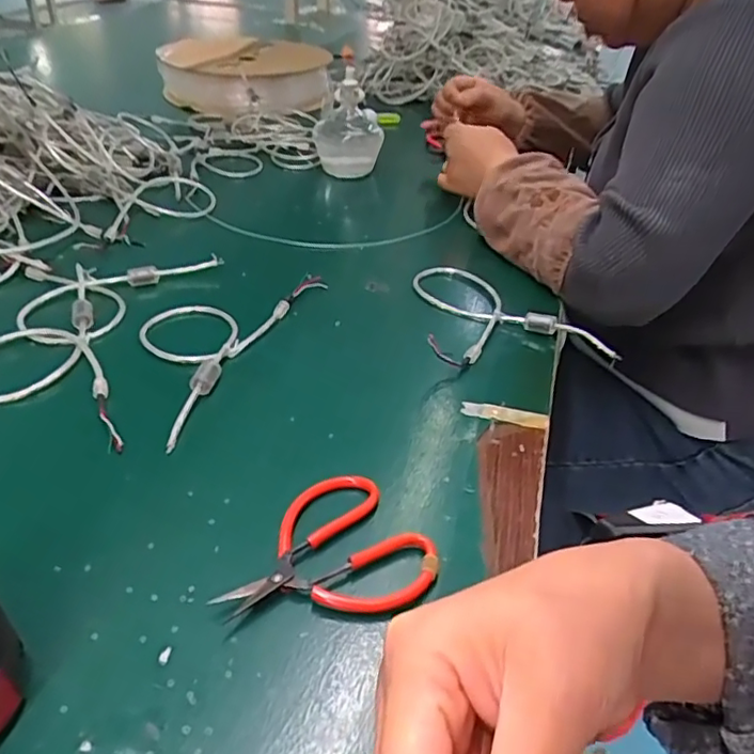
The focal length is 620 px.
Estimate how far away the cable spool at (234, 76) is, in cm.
104.4
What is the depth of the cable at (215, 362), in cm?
51.3
